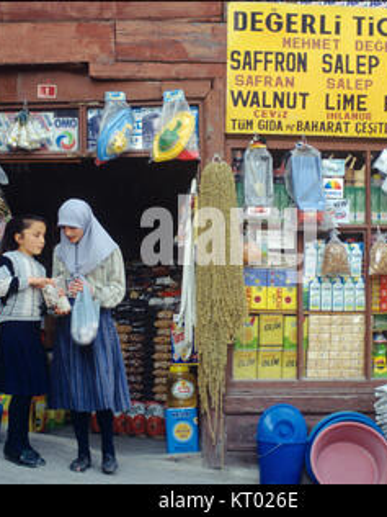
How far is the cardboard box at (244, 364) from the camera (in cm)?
605.1
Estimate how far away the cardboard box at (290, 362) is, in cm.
611.7
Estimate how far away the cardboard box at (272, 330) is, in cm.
613.3
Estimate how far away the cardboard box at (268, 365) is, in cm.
609.4
